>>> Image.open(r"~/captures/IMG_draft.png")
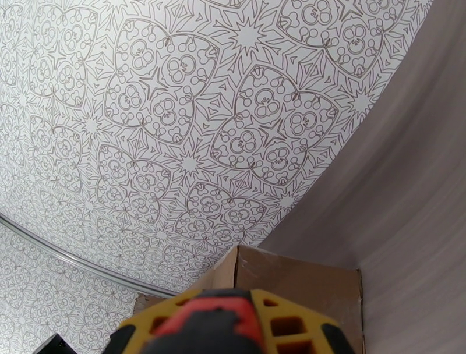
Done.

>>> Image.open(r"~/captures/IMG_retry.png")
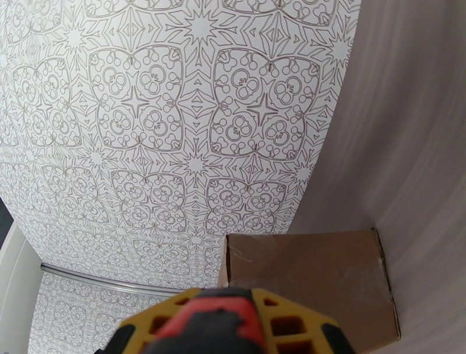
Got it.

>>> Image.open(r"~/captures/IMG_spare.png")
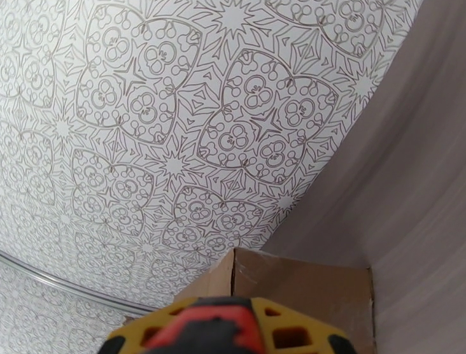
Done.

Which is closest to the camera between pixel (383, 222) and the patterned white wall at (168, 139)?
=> pixel (383, 222)
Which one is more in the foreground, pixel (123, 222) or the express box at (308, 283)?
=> the express box at (308, 283)
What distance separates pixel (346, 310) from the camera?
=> 20.7 centimeters
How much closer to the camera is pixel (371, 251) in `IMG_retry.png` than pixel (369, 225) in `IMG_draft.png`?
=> 4.8 centimeters
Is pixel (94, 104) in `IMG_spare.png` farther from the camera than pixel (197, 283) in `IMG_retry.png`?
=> no
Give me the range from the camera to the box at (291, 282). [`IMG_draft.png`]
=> 19.5 centimeters
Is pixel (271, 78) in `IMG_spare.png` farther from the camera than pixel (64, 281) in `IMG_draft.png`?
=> no
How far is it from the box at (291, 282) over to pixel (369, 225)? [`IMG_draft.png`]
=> 13.7 centimeters
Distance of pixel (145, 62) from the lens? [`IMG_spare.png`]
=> 31.9 centimeters
